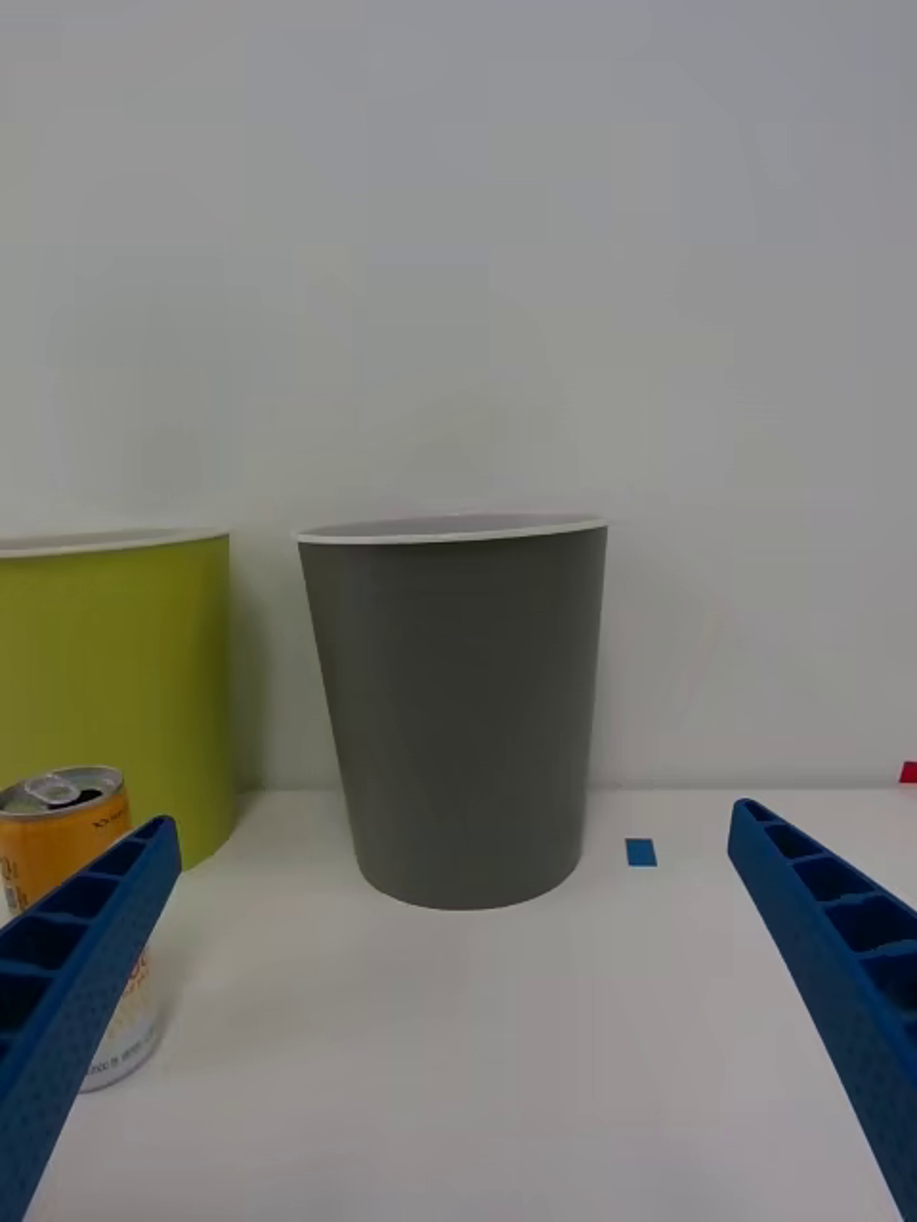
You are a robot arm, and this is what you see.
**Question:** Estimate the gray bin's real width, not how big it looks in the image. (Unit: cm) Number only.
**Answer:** 16.2

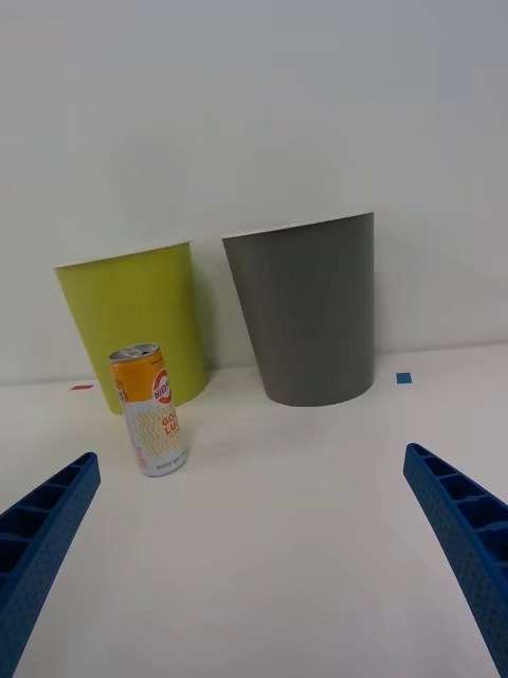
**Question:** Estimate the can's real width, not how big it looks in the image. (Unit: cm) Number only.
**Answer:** 4.9

